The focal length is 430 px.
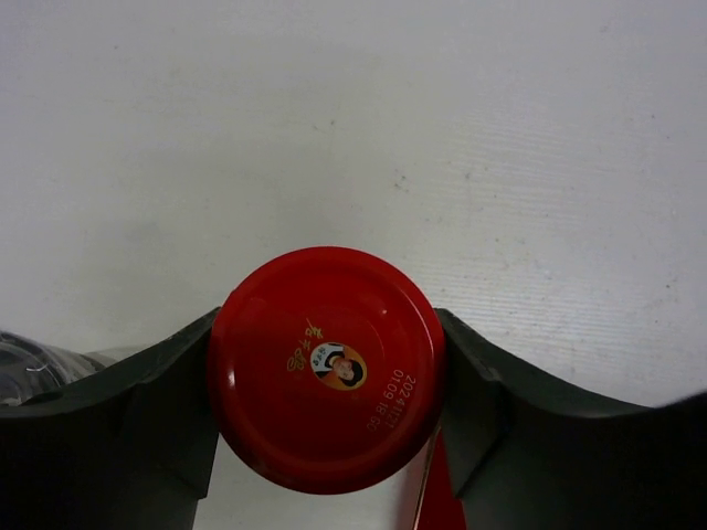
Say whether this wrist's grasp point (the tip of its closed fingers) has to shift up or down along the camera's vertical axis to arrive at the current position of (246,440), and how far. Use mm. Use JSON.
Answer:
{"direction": "down", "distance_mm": 26}

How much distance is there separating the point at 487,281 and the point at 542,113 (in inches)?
4.67

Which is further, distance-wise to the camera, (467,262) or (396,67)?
(396,67)

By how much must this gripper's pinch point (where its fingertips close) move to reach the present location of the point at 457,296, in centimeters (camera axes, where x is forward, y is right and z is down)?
(10.4, 7.1, -0.2)

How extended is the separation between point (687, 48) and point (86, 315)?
1.383 feet

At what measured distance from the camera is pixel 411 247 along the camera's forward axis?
0.853ft

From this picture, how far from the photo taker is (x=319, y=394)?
0.370 ft

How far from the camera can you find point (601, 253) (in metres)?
0.26

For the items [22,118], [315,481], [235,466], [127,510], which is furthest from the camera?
[22,118]

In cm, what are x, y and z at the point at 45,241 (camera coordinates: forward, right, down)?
(26.4, -18.6, -1.9)

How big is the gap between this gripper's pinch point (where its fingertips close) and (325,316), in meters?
0.03

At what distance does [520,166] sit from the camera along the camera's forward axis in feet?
0.89

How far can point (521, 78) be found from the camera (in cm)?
28.2

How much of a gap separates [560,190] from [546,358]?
104mm

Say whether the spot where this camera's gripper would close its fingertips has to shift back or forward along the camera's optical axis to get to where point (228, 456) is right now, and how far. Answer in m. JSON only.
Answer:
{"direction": "forward", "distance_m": 0.088}

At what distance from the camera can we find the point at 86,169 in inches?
10.76

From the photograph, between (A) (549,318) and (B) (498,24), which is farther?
(B) (498,24)

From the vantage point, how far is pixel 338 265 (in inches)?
4.79

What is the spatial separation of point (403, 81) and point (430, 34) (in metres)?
0.04

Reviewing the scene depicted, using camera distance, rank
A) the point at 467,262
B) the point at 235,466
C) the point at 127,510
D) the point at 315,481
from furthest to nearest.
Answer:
the point at 467,262 > the point at 235,466 > the point at 315,481 > the point at 127,510

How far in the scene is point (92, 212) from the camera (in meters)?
0.27

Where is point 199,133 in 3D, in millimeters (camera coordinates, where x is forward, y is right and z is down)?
(277, -94, -89)

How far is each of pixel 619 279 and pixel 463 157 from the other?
0.390 ft

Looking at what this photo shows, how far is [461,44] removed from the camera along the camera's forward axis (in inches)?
11.33

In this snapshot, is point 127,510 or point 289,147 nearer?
point 127,510

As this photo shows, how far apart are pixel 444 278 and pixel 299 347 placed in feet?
0.52

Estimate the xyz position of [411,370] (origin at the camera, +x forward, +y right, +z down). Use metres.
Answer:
(0.113, 0.017, 0.026)
